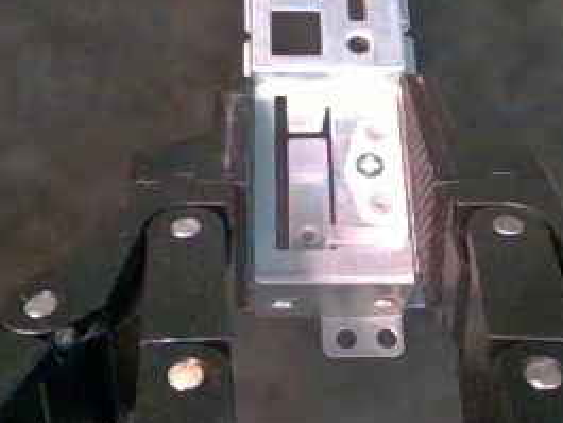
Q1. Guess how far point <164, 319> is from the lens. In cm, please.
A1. Its depth is about 10.6 cm.

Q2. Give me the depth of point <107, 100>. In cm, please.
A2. About 19.1 cm.

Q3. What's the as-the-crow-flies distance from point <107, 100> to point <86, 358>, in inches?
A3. roughly 3.6 in

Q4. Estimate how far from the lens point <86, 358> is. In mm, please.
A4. It's roughly 110 mm from the lens.

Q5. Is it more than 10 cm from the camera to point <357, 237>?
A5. yes

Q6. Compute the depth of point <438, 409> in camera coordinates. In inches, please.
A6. 9.0 in from the camera.

